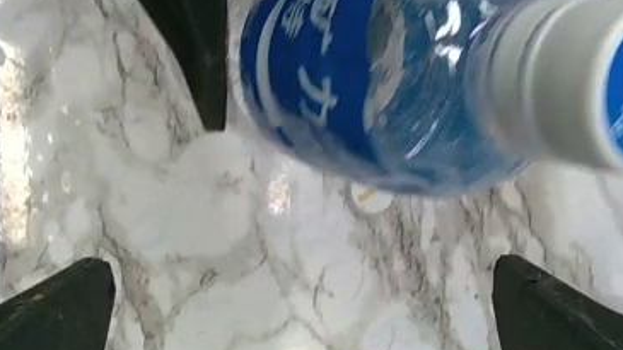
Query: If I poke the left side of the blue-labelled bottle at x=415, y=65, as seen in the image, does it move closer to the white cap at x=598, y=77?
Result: yes
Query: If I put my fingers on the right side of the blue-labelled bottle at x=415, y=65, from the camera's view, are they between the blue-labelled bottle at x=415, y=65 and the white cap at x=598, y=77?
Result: yes
